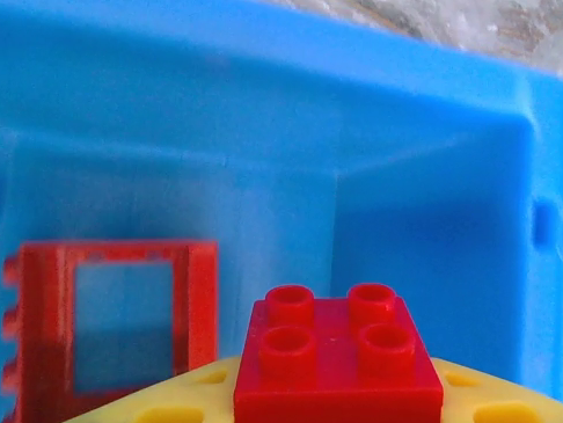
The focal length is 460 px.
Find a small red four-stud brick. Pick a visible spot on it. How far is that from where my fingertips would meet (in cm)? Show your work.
Where the fingertips would meet: at (335, 385), depth ≈ 9.3 cm
Small red four-stud brick: at (337, 358), depth ≈ 7.5 cm
Forward = object depth - fingertip depth = 7.5 - 9.3 = -1.8 cm
Right of the fingertips ≈ 0.0 cm
Down from the fingertips ≈ -1.1 cm
Distance = √(forward² + right² + down²) = √((-1.8)² + 0.0² + (-1.1)²) = 2.1 cm
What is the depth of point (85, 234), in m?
0.17
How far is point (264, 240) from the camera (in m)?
0.19
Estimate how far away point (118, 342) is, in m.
0.17
